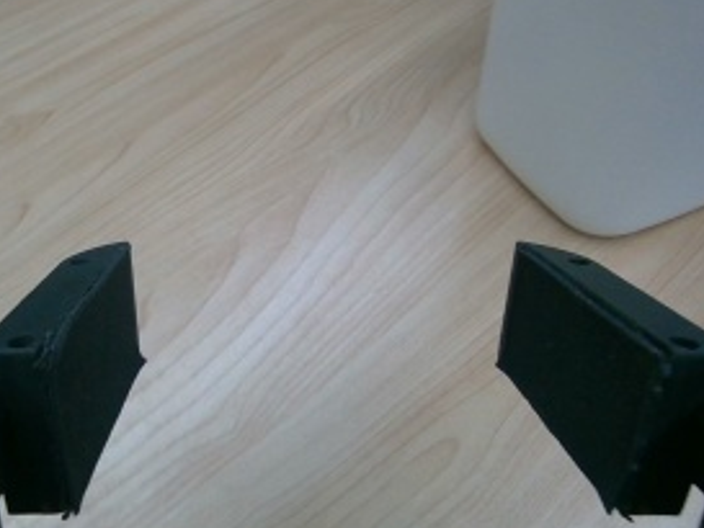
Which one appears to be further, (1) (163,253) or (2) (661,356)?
(1) (163,253)

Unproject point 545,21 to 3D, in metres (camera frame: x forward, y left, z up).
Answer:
(0.221, -0.071, 0.090)

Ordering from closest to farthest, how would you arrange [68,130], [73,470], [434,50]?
[73,470] < [68,130] < [434,50]

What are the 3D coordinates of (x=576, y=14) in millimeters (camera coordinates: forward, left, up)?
(207, -77, 87)

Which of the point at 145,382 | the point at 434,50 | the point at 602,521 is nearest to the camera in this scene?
the point at 602,521

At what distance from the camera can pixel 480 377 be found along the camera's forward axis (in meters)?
0.221

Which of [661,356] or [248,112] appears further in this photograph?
[248,112]

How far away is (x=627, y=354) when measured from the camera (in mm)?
81

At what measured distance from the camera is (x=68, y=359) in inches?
2.77

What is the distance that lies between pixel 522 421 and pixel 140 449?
0.462 feet

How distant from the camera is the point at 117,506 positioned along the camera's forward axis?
7.38 inches

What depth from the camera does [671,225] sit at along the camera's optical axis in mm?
267

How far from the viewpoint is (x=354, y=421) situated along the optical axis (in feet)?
0.686

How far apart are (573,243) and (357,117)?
12.8cm

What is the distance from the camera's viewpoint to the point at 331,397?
0.214 metres

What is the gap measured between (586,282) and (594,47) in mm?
146

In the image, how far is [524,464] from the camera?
20.2cm

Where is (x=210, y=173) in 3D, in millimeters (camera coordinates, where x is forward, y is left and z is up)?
(285, 74, 47)

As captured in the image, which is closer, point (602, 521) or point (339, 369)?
point (602, 521)

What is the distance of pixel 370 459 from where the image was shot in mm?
201

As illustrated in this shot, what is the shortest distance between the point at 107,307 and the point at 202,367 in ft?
0.460

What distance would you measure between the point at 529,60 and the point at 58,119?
256mm

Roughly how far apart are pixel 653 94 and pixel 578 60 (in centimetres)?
2.9
